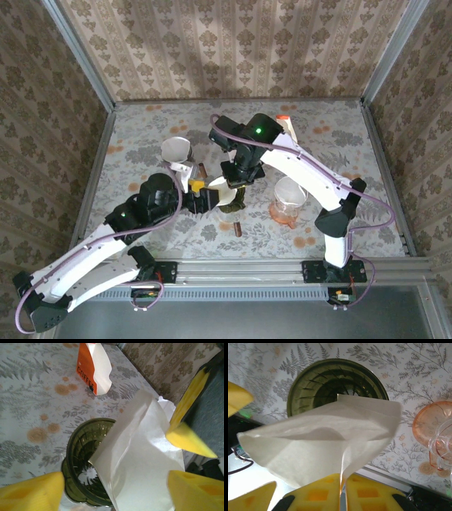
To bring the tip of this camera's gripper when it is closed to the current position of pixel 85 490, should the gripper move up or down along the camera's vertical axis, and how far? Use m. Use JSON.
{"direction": "down", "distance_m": 0.025}

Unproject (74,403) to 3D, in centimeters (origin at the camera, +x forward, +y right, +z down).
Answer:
(41.7, -11.7, -7.1)

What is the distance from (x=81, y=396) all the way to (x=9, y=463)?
0.891 ft

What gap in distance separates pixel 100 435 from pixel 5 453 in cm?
21.3

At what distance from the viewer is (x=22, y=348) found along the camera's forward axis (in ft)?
1.427

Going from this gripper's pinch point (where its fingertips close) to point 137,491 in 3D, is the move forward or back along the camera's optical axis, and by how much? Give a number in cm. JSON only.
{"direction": "forward", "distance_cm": 3.3}

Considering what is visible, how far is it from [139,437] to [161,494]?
57mm

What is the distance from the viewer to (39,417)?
0.342 m

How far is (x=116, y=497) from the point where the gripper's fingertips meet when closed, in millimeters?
42

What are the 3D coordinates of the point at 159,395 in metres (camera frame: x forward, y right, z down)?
(0.773, 0.265, -0.183)

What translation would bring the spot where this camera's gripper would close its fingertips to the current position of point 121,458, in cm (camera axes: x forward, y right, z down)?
(3.2, 0.6, -0.5)

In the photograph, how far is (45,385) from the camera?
1.319 ft

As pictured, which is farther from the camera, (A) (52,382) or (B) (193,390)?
(A) (52,382)

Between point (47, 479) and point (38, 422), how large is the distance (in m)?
0.295

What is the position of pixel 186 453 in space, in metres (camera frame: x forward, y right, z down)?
(0.522, 0.285, 0.102)

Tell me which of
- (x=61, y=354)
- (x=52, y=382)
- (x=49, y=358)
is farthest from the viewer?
(x=61, y=354)

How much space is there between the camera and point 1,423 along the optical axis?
0.292 meters

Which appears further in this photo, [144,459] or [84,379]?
[84,379]

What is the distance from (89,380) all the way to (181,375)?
0.469 metres

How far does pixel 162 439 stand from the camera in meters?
0.132

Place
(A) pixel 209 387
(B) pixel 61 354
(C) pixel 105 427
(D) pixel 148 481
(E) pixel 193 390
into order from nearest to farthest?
(A) pixel 209 387
(E) pixel 193 390
(D) pixel 148 481
(C) pixel 105 427
(B) pixel 61 354

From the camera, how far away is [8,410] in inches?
12.35

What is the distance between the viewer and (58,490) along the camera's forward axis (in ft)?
0.274

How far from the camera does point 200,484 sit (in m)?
0.070

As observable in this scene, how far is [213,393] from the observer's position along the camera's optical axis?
0.078 m

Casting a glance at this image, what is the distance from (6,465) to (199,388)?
32.6cm
